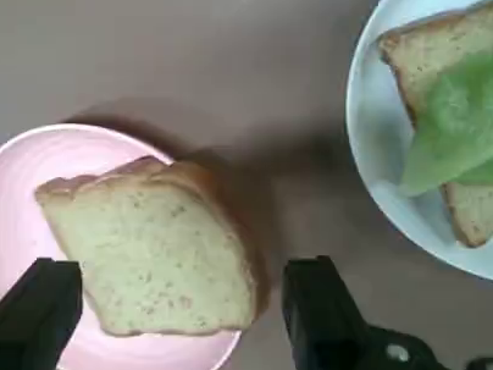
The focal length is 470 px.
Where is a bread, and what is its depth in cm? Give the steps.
Pixel: (154, 238)
Endpoints: (115, 170), (197, 334)
Span in pixels = √((197 - 115)² + (334 - 170)²) = 183 px
Actual span ≈ 10.7 cm
Depth = focal length × actual span / span in pixels = 470 × 10.7 / 183 = 27.5 cm
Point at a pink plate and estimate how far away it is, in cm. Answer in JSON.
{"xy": [10, 235], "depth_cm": 33.5}
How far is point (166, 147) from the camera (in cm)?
29.4
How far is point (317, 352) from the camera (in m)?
0.095
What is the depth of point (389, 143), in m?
0.240
